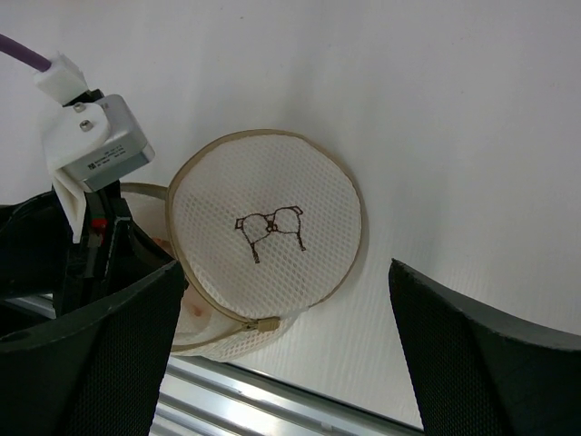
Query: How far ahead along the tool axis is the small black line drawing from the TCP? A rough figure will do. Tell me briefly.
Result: 0.10 metres along the approach axis.
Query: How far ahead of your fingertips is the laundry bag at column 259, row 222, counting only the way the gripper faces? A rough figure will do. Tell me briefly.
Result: About 0.10 metres.
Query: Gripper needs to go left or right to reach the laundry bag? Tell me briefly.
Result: left
